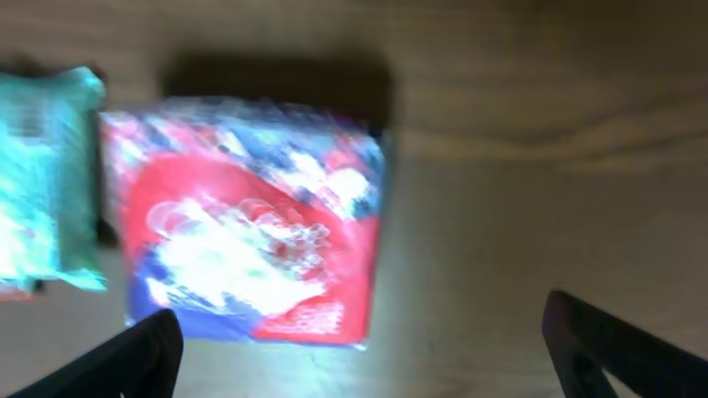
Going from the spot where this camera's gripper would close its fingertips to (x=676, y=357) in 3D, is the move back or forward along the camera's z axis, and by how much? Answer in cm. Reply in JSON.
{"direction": "back", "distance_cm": 3.3}

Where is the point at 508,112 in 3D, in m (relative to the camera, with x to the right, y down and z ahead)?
(0.090, -0.049, 0.204)

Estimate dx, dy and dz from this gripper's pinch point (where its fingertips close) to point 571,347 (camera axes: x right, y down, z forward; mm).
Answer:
(50, -1, -14)

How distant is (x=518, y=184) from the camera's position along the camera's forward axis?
219 mm

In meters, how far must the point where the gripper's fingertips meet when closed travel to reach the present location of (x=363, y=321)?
0.099

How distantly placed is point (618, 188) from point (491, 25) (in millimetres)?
129

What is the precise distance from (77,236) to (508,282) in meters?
0.267

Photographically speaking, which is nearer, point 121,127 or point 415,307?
point 121,127

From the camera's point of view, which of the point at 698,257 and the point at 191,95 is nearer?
the point at 191,95

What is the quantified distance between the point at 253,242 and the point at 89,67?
5.39 inches

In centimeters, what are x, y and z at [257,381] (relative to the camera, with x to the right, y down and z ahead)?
(-7.1, 14.1, 27.2)

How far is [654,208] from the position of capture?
0.225m

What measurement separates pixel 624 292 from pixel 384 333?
169mm

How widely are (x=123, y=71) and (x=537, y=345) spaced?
323mm

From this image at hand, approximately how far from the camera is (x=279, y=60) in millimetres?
193

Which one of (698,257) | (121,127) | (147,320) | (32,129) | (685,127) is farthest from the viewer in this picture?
(698,257)

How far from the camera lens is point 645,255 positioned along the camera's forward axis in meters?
0.237

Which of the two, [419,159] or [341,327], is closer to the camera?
[341,327]

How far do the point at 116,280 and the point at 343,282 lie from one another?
0.167 meters

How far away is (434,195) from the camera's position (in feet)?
0.724

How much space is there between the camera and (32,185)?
0.177m

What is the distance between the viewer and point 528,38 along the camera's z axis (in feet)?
0.626

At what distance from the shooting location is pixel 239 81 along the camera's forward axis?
197mm

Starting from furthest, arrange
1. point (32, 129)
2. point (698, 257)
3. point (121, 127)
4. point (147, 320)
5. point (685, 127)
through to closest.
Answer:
point (698, 257) → point (685, 127) → point (32, 129) → point (121, 127) → point (147, 320)

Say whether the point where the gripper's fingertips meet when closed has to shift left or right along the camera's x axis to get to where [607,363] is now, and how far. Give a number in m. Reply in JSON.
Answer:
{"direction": "right", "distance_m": 0.051}

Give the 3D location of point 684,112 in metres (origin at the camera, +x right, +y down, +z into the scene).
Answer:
(0.192, -0.049, 0.205)

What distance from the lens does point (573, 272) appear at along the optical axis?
24.1cm
